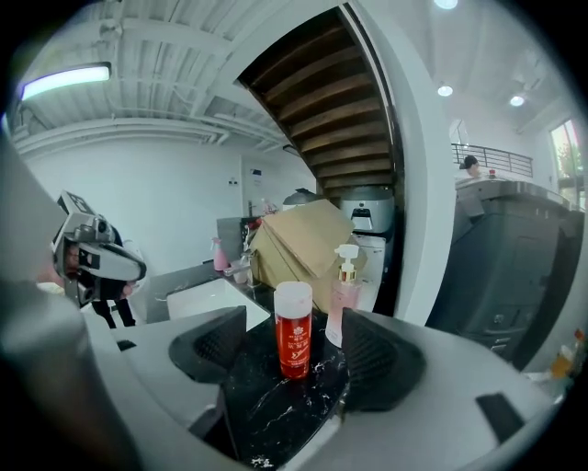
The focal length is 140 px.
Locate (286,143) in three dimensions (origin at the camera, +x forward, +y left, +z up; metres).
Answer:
(2.648, 0.210, 2.041)

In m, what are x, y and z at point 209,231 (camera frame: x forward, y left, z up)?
(2.288, 1.571, 0.128)

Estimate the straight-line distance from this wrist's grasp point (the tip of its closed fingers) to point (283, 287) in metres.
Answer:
0.11

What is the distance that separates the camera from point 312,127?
147.9 cm

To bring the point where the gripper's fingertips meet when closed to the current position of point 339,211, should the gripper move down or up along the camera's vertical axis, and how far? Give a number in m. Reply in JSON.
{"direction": "up", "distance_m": 0.220}

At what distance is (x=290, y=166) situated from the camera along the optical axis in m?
3.61

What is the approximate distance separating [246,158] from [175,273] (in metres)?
2.77

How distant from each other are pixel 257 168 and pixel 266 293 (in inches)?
120.50

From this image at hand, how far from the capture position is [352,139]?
148.6 cm

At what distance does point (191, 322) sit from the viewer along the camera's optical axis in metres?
0.05

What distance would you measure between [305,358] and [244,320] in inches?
8.05

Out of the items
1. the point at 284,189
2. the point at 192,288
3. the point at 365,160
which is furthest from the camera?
the point at 284,189

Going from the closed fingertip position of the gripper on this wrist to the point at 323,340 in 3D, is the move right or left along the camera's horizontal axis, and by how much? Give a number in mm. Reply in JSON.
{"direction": "right", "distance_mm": 82}

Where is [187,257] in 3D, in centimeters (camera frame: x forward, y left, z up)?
(201.4, 185.6, -32.2)

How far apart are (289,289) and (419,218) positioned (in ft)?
2.17

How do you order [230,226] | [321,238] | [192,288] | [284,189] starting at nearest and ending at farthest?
[321,238], [192,288], [230,226], [284,189]

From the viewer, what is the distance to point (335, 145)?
1699 millimetres

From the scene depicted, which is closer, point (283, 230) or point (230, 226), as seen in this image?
point (283, 230)

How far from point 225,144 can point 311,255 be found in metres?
2.99

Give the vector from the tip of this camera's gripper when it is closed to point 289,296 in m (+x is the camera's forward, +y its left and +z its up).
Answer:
(0.081, 0.002, -0.030)

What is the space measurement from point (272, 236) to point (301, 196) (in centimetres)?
119.7

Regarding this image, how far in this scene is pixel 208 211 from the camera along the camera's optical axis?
2.22 metres

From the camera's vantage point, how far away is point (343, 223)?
727 millimetres

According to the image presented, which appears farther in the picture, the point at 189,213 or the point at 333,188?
the point at 333,188

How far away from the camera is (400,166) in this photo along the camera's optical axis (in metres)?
1.71

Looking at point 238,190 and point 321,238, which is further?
point 238,190

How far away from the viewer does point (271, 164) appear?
3.15m
